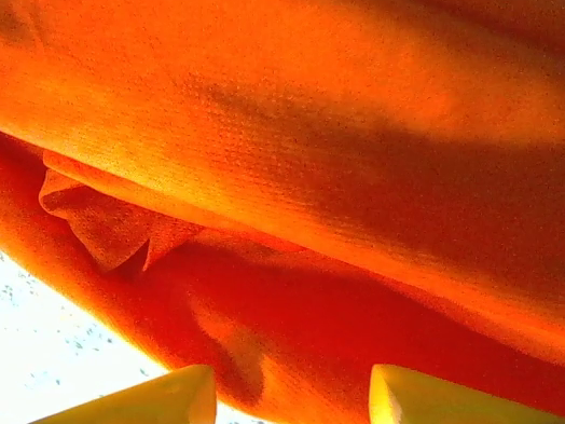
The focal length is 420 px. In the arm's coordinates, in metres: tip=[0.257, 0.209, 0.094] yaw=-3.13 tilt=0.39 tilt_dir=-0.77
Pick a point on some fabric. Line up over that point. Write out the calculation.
Fabric: pixel (300, 176)
Going straight down, the gripper lands at: (337, 298)
Gap right in the image ≈ -0.003 m
Gap up in the image ≈ 0.045 m
Image right, in the arm's axes = (cos(yaw), sin(yaw)) = (cos(-3.13), sin(-3.13)) = (-1.000, -0.012)
Image up, in the arm's axes = (-sin(yaw), cos(yaw)) = (0.012, -1.000)
Move = gap right · image right + gap up · image up = -0.003 · (-1.000, -0.012) + 0.045 · (0.012, -1.000) = (0.004, -0.045) m
New position = tip + move = (0.257, 0.209) + (0.004, -0.045) = (0.261, 0.164) m
Length of the move = √(0.004² + (-0.045)²) = 0.045 m
Lined up before moving (within 0.02 m)? 0.045 ≥ 0.02, so no
